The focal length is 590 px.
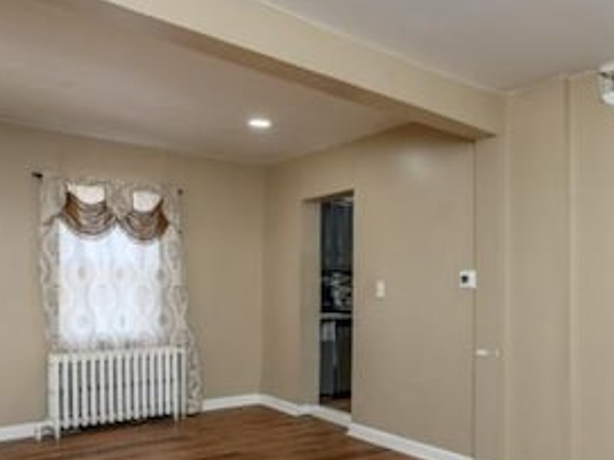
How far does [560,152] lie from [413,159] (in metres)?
1.36

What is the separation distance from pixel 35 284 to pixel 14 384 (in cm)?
84

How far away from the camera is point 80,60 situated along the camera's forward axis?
391 cm

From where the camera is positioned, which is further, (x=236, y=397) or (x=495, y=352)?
(x=236, y=397)

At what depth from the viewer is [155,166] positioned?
611 cm

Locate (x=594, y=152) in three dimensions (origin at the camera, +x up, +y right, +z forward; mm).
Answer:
(469, 1747, 3361)

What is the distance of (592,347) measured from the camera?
325 centimetres

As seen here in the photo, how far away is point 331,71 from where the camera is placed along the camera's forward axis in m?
3.12

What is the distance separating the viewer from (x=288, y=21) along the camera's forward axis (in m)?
3.01

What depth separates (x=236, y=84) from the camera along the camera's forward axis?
4123mm

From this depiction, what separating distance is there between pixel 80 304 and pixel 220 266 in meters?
1.36

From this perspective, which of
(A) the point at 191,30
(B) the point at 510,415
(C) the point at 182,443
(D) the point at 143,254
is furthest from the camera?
(D) the point at 143,254

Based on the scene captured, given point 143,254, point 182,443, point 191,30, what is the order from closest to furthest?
point 191,30 < point 182,443 < point 143,254

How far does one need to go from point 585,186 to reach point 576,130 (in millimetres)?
360

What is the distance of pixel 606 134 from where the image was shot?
331 centimetres

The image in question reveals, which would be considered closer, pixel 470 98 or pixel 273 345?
pixel 470 98

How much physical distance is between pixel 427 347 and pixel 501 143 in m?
1.61

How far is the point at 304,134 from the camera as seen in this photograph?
532 centimetres

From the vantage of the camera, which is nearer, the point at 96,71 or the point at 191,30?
the point at 191,30

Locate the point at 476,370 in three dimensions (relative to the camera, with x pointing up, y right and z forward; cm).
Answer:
(-97, 119, 386)

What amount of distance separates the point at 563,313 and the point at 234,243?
3.85 metres

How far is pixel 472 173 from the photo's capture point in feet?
13.5

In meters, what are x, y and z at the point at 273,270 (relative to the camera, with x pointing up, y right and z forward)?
(-0.46, -0.29, 6.46)
